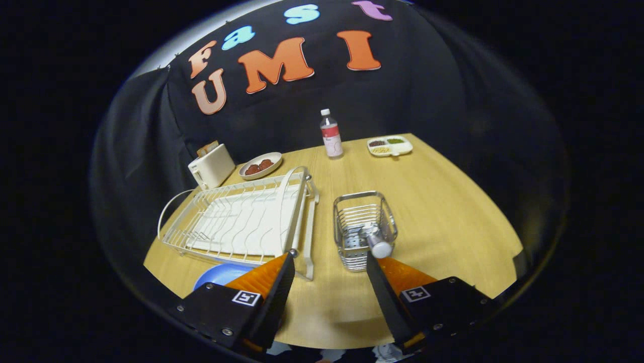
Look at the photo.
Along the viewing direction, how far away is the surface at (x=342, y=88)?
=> The surface at (x=342, y=88) is at a depth of 570 mm.
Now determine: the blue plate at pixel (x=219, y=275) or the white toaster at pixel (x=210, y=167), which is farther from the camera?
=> Of the pair the blue plate at pixel (x=219, y=275) and the white toaster at pixel (x=210, y=167), the one farther out is the white toaster.
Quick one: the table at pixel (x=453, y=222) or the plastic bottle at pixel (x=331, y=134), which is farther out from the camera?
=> Between the plastic bottle at pixel (x=331, y=134) and the table at pixel (x=453, y=222), the greater distance from the camera belongs to the plastic bottle.
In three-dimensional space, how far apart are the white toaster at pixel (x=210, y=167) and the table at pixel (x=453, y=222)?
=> From the white toaster at pixel (x=210, y=167) to the table at pixel (x=453, y=222) it is 794 mm.
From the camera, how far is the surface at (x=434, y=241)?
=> The surface at (x=434, y=241) is at a depth of 221 mm.
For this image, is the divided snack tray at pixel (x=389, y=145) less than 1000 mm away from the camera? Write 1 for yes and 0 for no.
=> 1
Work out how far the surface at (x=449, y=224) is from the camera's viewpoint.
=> The distance between the lens and the surface at (x=449, y=224) is 237 mm.
